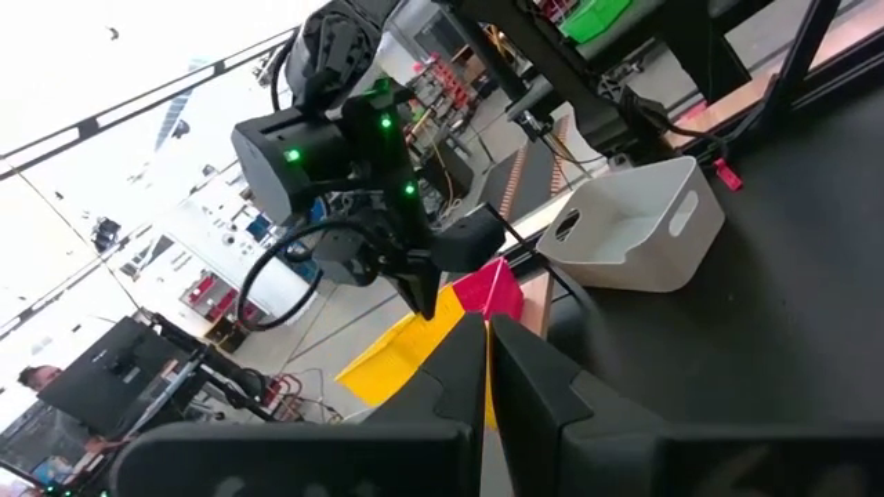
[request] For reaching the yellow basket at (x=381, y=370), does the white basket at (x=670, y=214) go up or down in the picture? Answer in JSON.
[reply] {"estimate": "down"}
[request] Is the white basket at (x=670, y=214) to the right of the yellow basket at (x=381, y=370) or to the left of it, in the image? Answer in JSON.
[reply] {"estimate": "right"}
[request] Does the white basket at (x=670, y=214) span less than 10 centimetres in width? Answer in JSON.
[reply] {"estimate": false}
